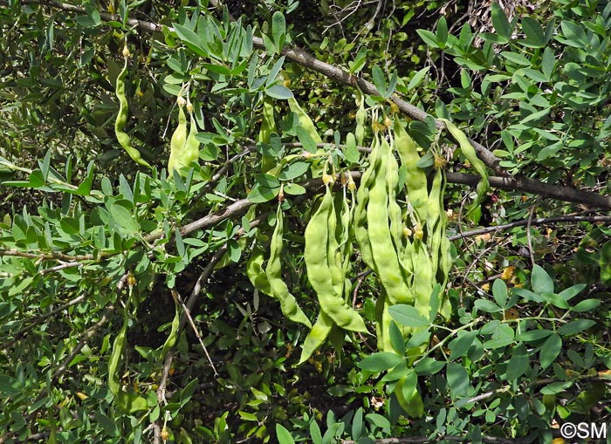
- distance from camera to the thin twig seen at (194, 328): 37 inches
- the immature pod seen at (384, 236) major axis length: 6 inches
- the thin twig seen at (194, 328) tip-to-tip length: 4 inches
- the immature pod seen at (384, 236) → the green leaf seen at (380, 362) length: 4 inches
